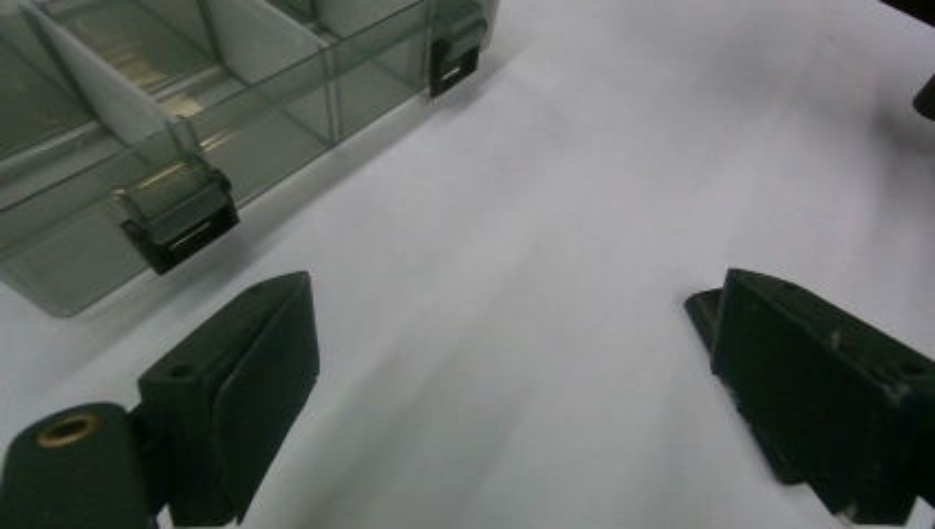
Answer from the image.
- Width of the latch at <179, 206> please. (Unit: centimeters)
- 2.7 cm
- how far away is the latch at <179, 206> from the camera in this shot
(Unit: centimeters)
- 12.1 cm
